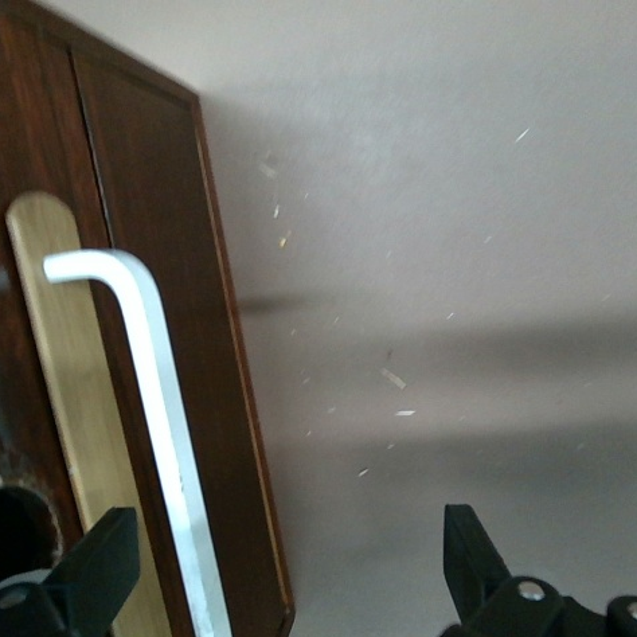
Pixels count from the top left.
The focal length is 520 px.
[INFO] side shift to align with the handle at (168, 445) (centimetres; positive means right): -4.2
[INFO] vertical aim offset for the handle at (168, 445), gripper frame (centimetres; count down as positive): -2.3
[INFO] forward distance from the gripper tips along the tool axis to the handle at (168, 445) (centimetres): 1.0
